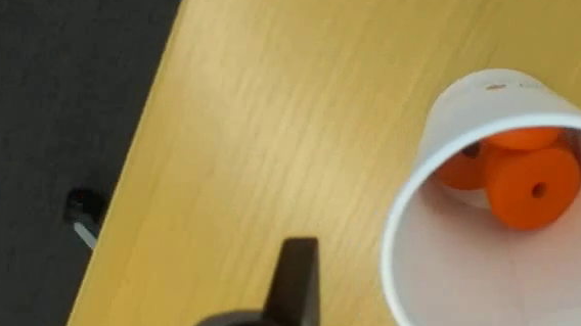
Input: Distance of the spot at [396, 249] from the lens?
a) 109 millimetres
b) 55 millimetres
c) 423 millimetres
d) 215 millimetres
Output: d
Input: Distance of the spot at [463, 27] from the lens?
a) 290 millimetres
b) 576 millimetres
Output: a
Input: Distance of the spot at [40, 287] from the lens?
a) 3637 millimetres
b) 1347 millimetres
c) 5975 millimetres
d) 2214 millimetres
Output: b
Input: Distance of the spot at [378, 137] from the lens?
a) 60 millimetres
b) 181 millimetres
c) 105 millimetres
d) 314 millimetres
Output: d
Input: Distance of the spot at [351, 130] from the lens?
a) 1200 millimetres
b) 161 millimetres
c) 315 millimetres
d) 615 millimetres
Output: c
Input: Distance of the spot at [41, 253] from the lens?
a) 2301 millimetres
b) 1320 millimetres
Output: b
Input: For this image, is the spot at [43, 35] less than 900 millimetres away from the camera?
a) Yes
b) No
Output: b
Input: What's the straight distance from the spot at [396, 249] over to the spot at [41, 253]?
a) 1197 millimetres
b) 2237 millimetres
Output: a
